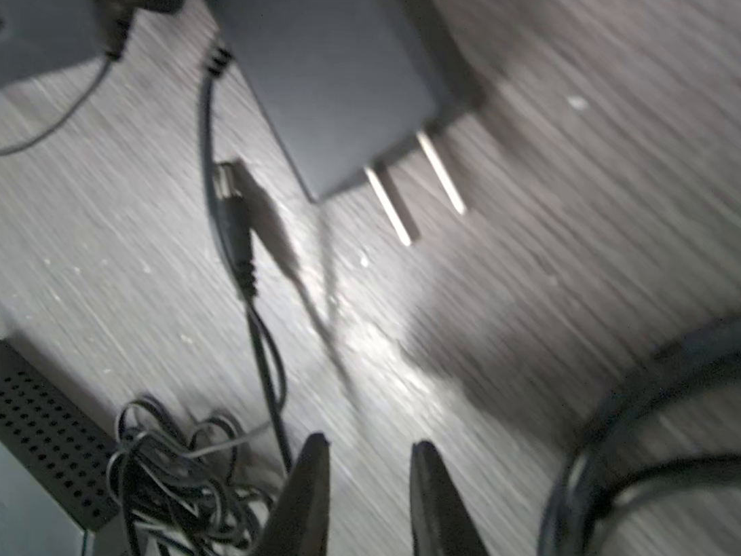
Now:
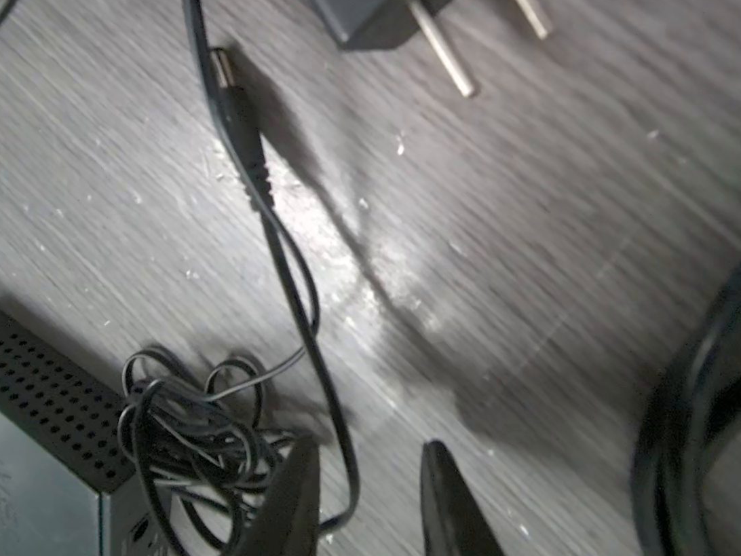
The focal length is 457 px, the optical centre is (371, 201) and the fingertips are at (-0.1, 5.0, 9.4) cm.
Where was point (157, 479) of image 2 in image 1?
[137, 522]
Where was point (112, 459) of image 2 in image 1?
[99, 498]
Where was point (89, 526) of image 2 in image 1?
out of view
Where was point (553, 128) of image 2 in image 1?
[481, 265]
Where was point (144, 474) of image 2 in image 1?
[126, 516]
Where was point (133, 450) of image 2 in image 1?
[118, 492]
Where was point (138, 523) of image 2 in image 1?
out of view
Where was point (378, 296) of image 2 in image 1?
[341, 378]
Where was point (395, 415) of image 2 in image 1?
[349, 482]
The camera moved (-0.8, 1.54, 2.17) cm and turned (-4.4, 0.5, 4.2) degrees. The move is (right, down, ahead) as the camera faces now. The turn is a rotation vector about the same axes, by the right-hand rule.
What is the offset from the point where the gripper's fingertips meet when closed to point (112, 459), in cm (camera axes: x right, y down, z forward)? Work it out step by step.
Match in image 1: (99, 498)
Lens distortion: small, but non-square pixels can throw off triangulation
Depth ≈ 14.1 cm
Right of the camera ≈ -8.0 cm
Down from the camera ≈ 7.4 cm
Offset = (right, down, depth) - fingertips = (-8.0, 7.4, 14.1) - (-0.1, 5.0, 9.4) = (-7.9, 2.4, 4.7) cm
Is that point where the fingertips would close? no
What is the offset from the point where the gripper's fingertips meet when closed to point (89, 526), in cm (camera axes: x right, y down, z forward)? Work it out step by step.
Match in image 1: out of view, so can't triangulate
Depth ≈ 13.9 cm
Right of the camera ≈ -8.6 cm
Down from the camera ≈ 9.3 cm
Offset = (right, down, depth) - fingertips = (-8.6, 9.3, 13.9) - (-0.1, 5.0, 9.4) = (-8.5, 4.3, 4.5) cm
Is that point where the fingertips would close? no
